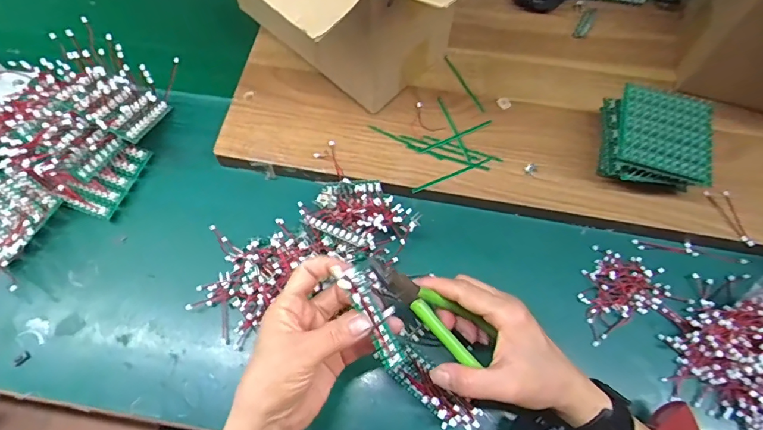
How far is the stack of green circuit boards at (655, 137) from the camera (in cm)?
44.2
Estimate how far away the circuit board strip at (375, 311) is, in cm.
33.0
